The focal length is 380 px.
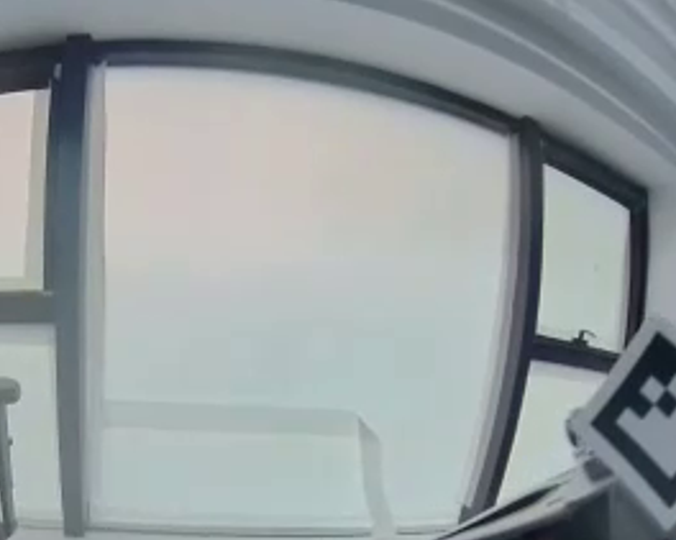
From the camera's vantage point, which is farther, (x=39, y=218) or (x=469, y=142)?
(x=469, y=142)

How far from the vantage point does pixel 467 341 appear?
5.508ft

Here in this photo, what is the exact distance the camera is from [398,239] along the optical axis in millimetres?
1582

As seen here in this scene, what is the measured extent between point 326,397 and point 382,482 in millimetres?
451

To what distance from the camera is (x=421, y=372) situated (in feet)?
5.18

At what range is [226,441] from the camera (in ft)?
4.08

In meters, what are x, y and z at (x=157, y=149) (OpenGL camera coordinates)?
(-0.561, 0.441, -1.271)

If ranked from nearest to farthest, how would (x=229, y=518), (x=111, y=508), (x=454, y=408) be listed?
(x=111, y=508) < (x=229, y=518) < (x=454, y=408)

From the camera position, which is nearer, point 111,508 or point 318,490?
point 111,508

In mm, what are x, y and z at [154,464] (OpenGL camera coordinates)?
(-603, -664, -1127)

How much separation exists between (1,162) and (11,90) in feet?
0.85

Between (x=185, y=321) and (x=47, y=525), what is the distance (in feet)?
3.07

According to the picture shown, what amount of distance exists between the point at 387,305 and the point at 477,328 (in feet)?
1.42

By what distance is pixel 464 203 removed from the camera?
67.98 inches

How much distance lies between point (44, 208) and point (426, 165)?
1.38 m

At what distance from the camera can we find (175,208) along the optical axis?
1.27 metres

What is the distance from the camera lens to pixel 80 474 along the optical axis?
931mm

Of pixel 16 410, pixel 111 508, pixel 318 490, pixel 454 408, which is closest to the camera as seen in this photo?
pixel 16 410

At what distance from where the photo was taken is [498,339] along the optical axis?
174.0 cm

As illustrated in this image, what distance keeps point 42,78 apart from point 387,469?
1.93 metres

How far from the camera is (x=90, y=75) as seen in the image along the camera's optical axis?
1.17 m

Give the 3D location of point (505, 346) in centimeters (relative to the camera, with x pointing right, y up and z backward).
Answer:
(70.5, -27.6, -171.5)

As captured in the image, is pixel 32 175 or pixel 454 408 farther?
pixel 454 408
